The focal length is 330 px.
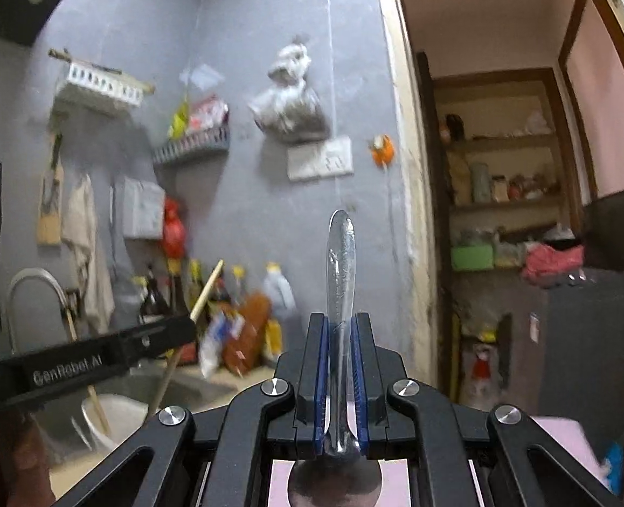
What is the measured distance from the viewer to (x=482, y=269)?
1668 millimetres

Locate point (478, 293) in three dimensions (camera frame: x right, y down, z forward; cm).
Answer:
(98.0, 24.7, 178.3)

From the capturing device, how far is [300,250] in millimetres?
827

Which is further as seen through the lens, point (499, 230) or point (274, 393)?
point (499, 230)

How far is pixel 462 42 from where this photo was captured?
1.666 m

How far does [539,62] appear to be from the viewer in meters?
1.444

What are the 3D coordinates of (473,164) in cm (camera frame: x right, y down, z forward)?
(97.8, -53.9, 179.3)

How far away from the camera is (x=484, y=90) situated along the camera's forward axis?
1.719 m

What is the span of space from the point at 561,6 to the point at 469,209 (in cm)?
135.9

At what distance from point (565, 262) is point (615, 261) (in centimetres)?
40.5

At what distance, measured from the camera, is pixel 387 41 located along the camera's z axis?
0.717 metres

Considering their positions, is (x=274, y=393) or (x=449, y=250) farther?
(x=449, y=250)

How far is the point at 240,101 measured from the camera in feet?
3.036

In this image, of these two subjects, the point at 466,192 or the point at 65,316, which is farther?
the point at 466,192

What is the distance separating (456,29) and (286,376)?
2.264m

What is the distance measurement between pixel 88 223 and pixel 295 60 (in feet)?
2.242

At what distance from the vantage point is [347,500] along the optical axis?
0.298 ft
